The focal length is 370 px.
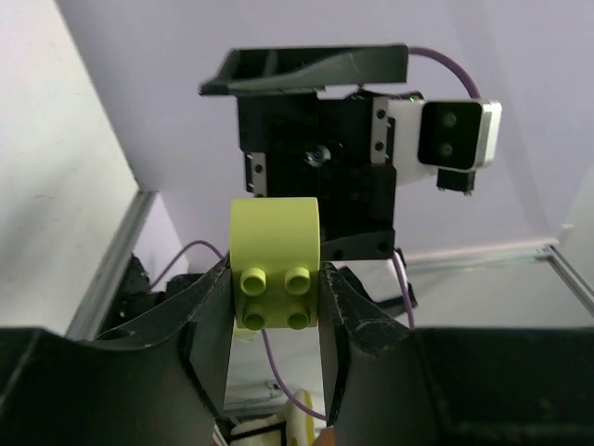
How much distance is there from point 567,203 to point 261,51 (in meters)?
0.922

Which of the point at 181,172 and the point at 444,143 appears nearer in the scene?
the point at 444,143

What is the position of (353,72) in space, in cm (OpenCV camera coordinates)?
(3.5, -8.4, 19.8)

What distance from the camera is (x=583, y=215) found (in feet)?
3.360

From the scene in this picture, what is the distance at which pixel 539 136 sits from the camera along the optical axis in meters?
0.727

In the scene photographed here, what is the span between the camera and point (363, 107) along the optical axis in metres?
0.234

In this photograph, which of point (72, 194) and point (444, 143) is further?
point (72, 194)

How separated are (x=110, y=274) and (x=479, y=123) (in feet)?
1.713

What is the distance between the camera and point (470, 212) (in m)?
0.839

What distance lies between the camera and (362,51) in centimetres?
19.6

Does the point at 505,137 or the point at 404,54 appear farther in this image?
the point at 505,137

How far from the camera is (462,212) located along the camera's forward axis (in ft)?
2.747

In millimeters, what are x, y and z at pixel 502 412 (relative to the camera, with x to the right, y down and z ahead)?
(17, 15, 29)

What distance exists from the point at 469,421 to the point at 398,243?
884 millimetres

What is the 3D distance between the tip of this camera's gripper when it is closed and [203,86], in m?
0.082

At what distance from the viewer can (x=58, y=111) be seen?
0.475 meters

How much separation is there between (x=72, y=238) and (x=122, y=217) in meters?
0.145

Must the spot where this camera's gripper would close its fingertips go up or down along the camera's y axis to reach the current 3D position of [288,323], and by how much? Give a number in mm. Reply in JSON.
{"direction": "down", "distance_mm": 20}

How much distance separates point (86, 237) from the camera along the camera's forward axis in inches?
19.97

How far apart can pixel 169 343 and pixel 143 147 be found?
2.332 feet

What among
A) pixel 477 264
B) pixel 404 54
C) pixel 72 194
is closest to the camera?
pixel 404 54

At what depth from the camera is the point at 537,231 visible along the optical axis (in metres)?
0.894

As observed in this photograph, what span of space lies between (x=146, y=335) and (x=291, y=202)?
0.077 meters

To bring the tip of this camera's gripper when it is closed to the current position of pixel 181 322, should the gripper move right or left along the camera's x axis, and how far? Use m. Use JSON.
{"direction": "left", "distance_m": 0.019}

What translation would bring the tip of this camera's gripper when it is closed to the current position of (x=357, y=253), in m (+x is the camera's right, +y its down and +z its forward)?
(0.049, 0.000, 0.087)

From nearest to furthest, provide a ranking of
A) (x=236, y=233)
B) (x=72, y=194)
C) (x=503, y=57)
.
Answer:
(x=236, y=233) < (x=72, y=194) < (x=503, y=57)

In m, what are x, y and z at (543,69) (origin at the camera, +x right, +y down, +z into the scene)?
(0.452, -0.281, 0.643)
